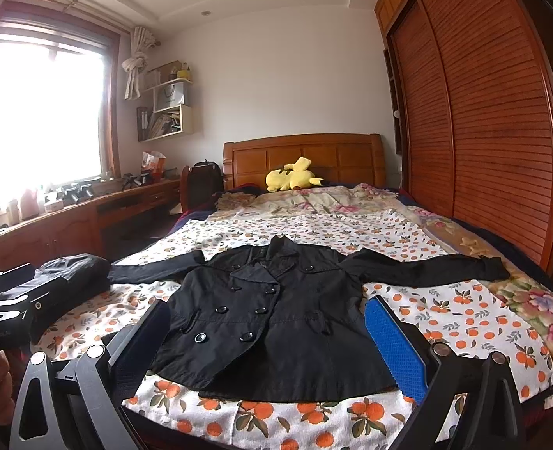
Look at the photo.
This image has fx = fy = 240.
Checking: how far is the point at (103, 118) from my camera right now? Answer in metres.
1.67

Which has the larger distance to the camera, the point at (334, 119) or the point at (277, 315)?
point at (334, 119)

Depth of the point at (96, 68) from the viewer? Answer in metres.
1.44

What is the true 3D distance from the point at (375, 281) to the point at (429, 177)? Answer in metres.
1.13

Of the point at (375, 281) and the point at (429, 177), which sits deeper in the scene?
point at (429, 177)

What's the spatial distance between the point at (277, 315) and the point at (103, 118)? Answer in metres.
2.37

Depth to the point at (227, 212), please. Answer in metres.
1.66

